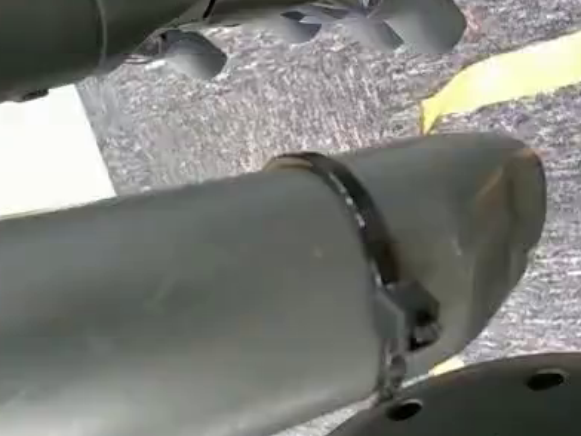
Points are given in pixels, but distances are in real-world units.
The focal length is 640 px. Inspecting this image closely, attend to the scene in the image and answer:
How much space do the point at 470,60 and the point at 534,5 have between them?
7.6 cm

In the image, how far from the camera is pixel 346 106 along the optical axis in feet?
2.26

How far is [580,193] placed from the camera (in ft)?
1.89

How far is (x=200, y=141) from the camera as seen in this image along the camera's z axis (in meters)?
0.85

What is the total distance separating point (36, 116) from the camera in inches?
36.96

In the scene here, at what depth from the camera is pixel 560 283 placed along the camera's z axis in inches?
24.70

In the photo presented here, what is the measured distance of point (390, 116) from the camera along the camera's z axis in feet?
2.17

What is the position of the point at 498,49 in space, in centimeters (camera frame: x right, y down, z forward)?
(18.9, -15.3, 56.6)

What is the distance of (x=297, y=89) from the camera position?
28.42 inches

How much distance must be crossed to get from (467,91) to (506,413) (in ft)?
1.69

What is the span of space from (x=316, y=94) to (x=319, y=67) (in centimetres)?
3.1

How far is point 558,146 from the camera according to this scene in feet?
1.87

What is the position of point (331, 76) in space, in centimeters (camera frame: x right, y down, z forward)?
(4.5, -15.4, 68.6)

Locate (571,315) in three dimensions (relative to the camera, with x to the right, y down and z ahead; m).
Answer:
(0.285, 0.098, 0.635)

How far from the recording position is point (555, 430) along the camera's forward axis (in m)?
0.12
